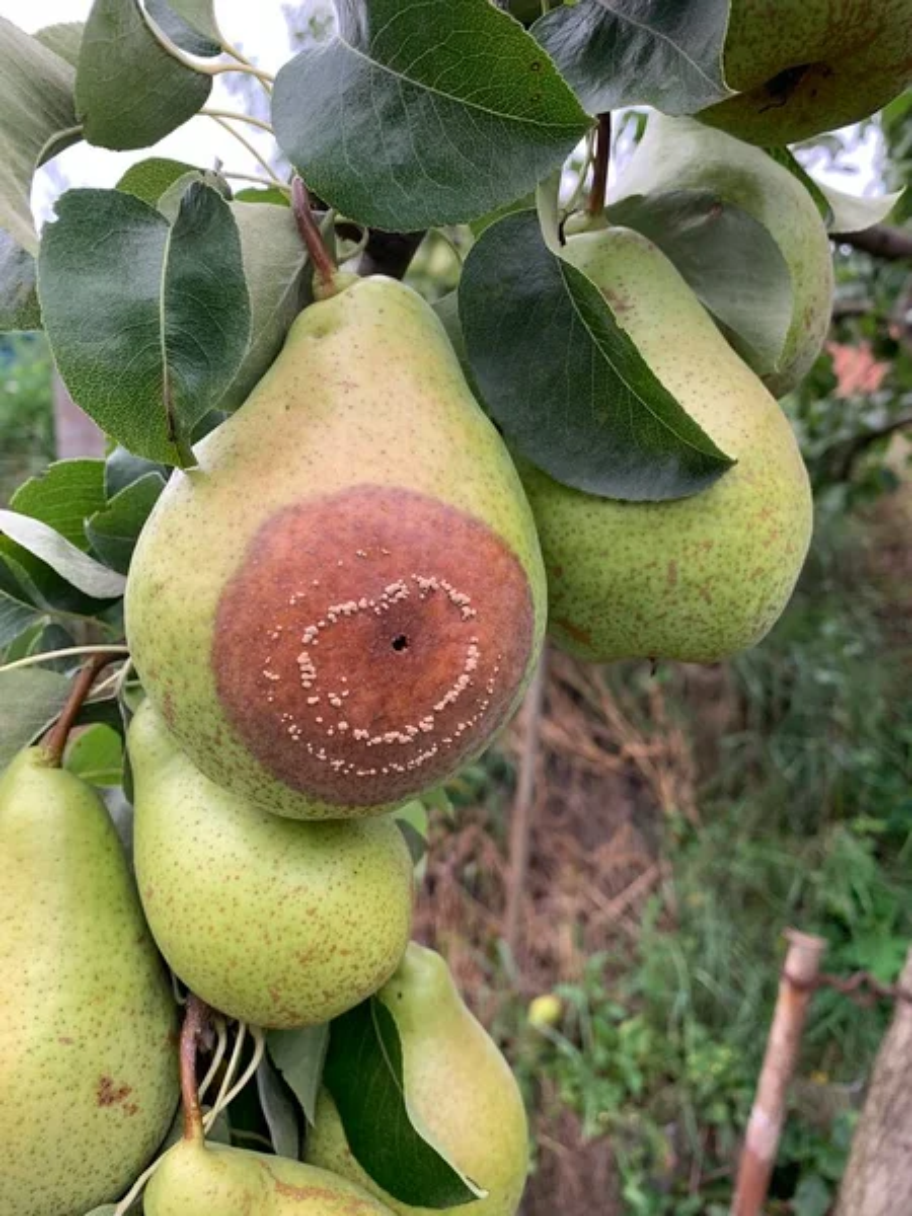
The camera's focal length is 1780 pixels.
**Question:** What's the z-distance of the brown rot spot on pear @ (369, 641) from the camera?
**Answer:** approximately 32.9 cm

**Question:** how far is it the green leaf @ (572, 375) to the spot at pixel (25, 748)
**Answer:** approximately 15.4 cm

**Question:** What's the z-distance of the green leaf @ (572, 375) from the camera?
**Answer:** approximately 36.7 cm

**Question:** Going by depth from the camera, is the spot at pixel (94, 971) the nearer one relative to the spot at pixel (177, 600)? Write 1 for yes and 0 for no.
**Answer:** 0

